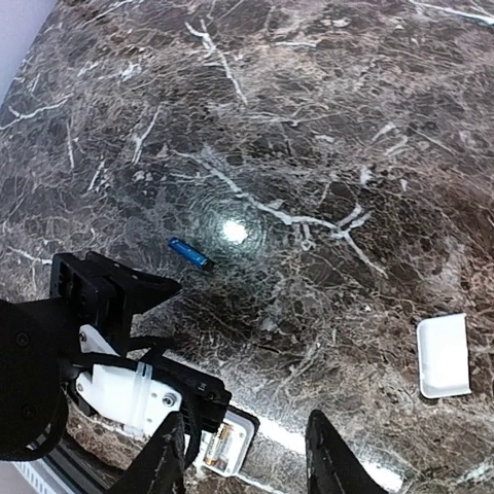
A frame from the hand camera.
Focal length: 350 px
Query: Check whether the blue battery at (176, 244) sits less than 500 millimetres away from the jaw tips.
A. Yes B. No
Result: A. Yes
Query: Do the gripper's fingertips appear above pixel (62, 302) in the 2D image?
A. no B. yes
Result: A. no
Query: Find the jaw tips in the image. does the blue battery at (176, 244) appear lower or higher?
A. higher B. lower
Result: A. higher
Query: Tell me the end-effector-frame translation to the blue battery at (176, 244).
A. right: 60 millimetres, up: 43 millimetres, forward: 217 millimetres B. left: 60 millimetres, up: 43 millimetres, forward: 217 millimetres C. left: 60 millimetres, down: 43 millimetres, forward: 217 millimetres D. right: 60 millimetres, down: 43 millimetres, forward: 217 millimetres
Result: C. left: 60 millimetres, down: 43 millimetres, forward: 217 millimetres
